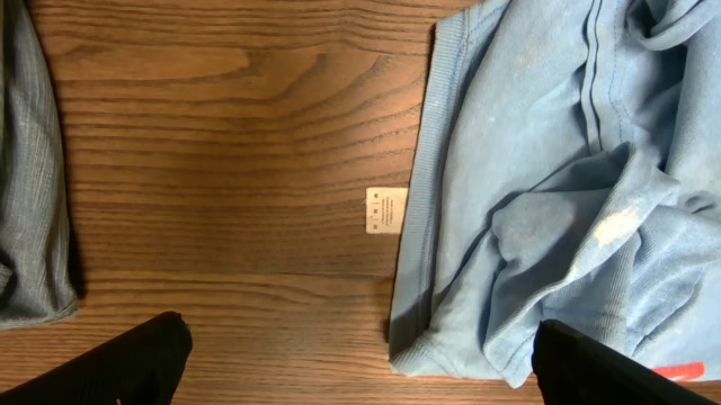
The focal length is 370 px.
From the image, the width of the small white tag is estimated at 0.021 meters.
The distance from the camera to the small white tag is 0.204 meters.
